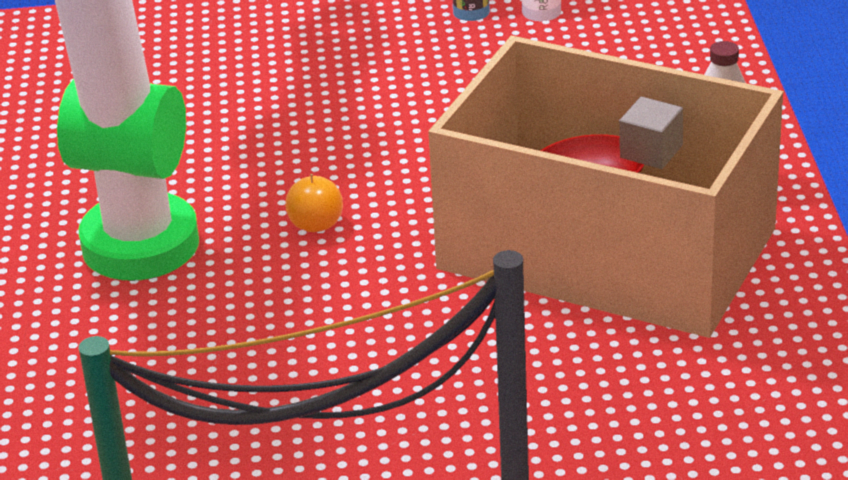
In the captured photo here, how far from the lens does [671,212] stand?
6.738 ft

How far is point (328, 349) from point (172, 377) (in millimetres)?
356

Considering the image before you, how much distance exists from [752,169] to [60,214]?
75.6 cm

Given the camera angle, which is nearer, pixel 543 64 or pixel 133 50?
pixel 133 50

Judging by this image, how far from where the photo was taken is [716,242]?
81.14 inches

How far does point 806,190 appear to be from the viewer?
7.598ft

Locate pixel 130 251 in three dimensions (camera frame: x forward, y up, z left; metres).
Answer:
(2.225, -0.012, 0.303)

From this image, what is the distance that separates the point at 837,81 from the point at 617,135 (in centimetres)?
172.2

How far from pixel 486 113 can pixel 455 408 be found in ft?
1.15

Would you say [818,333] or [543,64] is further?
[543,64]

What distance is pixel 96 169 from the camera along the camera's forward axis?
7.209 ft

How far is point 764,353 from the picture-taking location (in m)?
2.10

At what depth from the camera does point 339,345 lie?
2.14m

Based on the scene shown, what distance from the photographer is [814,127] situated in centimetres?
378.2

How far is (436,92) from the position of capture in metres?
2.51

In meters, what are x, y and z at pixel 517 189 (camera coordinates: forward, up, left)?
(2.124, 0.050, -0.092)

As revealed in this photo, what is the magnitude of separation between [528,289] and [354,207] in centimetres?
24.5

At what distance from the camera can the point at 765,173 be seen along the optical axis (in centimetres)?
217.2

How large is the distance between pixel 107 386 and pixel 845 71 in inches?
94.93

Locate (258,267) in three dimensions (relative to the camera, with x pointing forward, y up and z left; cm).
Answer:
(225.0, -2.9, 17.3)
